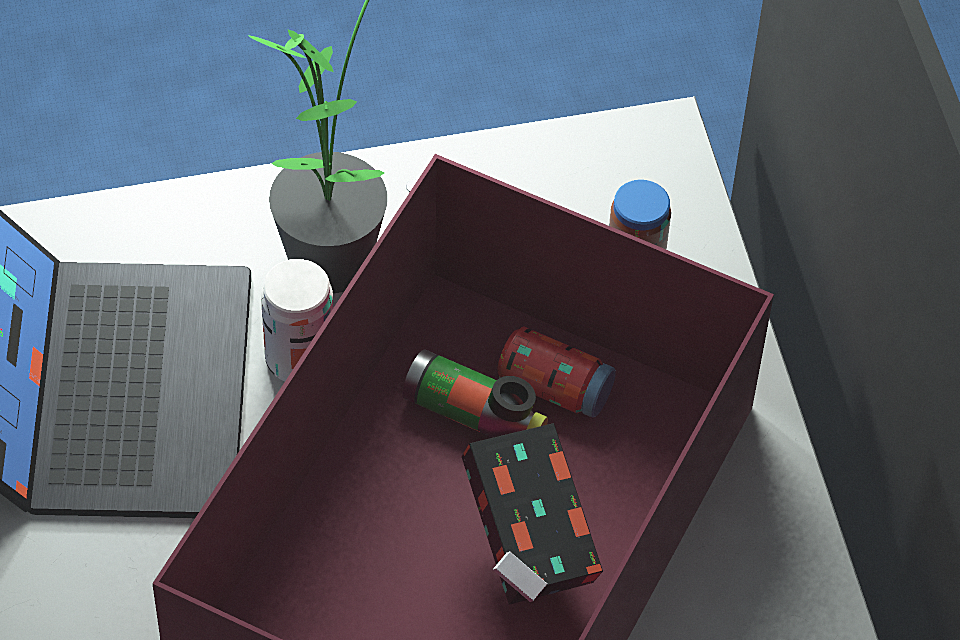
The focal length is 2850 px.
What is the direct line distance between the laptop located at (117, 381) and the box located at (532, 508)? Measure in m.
0.5 meters

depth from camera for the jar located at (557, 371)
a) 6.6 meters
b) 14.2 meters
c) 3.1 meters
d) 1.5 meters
c

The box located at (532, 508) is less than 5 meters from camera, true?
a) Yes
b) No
a

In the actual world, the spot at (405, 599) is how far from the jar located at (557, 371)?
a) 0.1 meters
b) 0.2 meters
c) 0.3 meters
c

